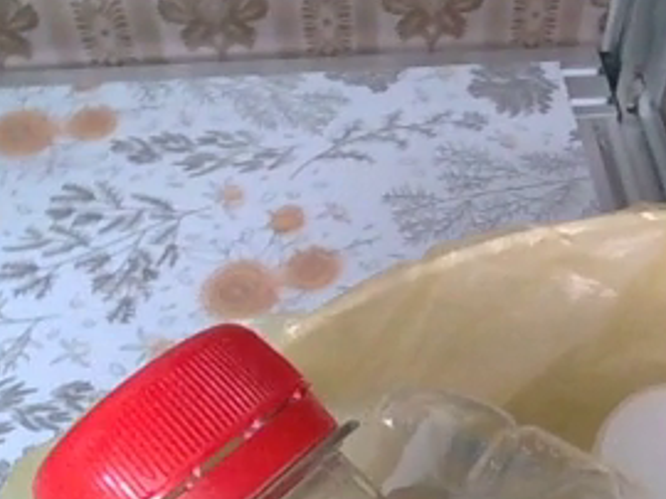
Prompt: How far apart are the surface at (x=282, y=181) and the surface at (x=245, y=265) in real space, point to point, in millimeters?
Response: The surface at (x=282, y=181) and the surface at (x=245, y=265) sit about 64 mm from each other.

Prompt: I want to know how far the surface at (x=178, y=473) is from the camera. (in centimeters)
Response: The surface at (x=178, y=473) sits 9.2 cm from the camera.

